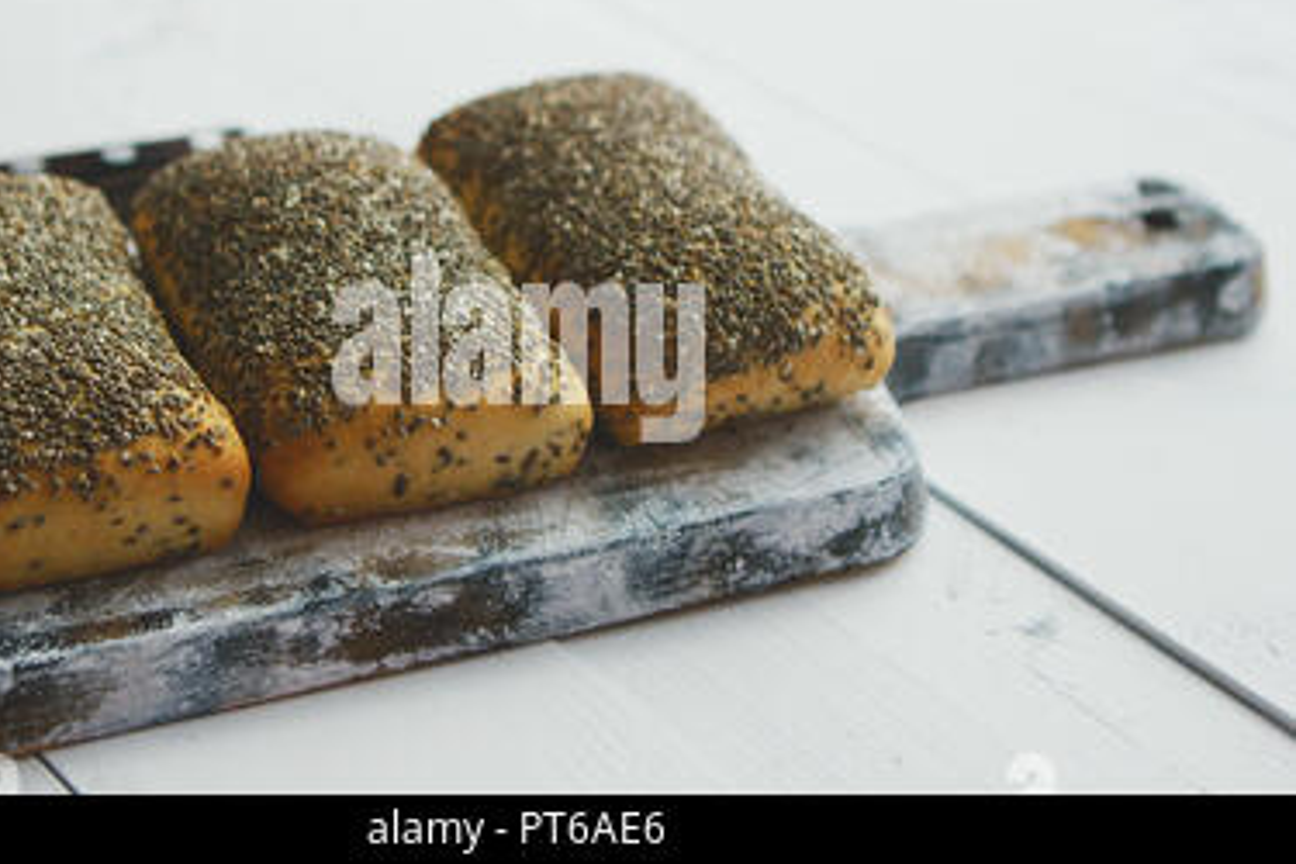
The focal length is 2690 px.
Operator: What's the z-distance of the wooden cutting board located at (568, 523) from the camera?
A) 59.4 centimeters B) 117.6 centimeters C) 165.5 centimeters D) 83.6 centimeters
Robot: A
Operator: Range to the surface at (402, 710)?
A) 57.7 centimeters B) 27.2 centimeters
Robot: A
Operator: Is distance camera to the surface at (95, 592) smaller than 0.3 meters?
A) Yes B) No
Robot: B
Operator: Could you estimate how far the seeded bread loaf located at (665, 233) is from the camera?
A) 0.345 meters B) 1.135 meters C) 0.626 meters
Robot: C
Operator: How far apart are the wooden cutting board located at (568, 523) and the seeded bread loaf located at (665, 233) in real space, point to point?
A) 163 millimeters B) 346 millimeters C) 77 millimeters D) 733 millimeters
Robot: C
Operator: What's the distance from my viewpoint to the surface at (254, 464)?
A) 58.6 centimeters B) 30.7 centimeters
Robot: A
